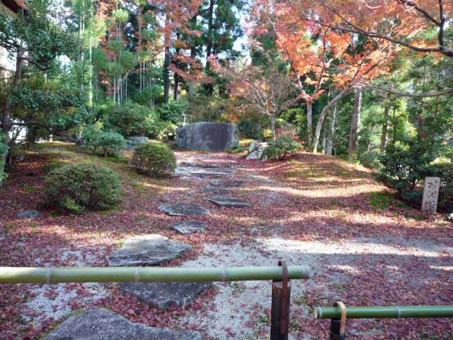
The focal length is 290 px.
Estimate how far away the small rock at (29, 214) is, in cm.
433.2
